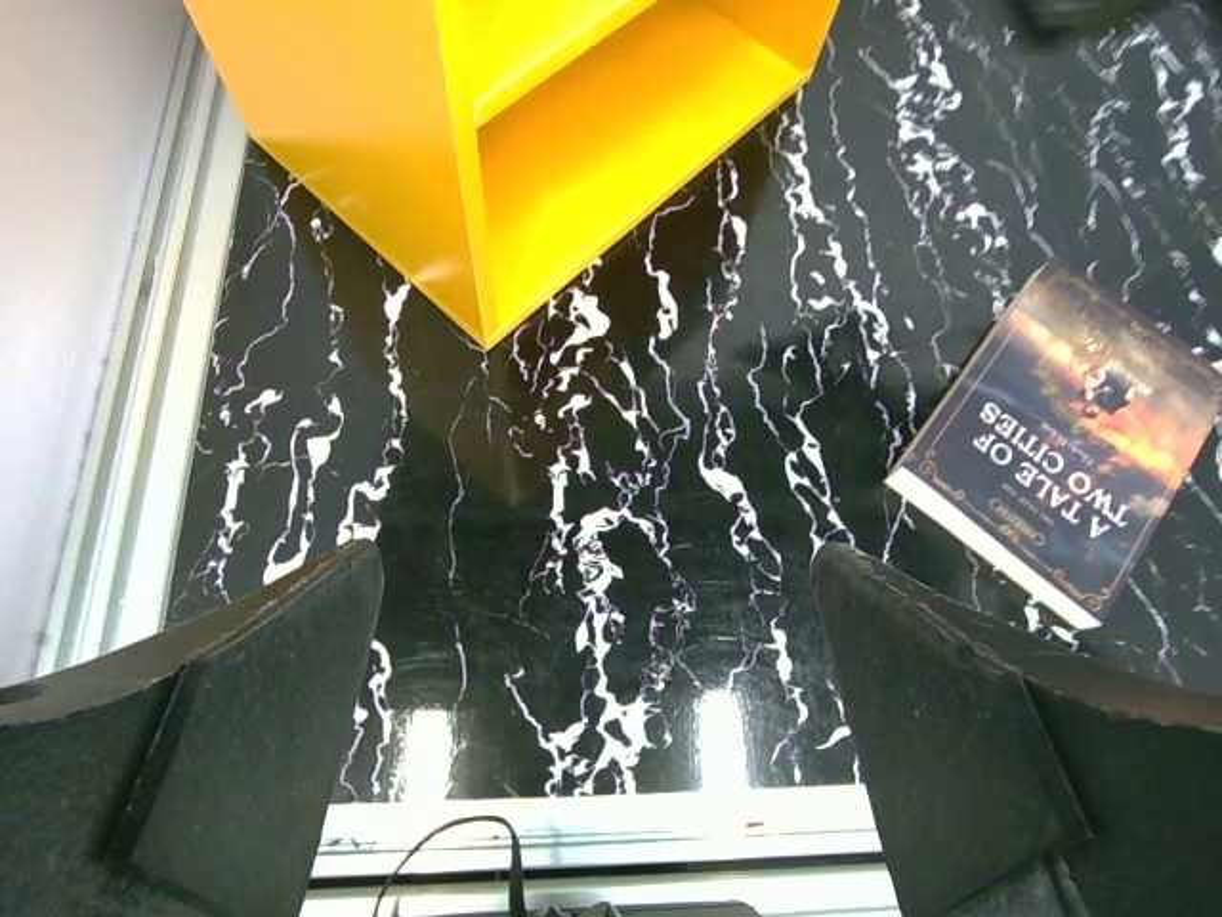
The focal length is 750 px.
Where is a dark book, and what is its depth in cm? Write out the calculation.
Pixel: (1054, 453)
Endpoints: (964, 371), (1163, 509)
Apparent size = √((1163 − 964)² + (509 − 371)²) = 242 px
Actual size ≈ 14.6 cm
Depth = focal length × actual size ÷ apparent size = 750 × 14.6 ÷ 242 = 45.2 cm
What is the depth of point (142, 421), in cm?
44.5
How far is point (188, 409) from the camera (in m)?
0.449
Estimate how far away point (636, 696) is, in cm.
41.1
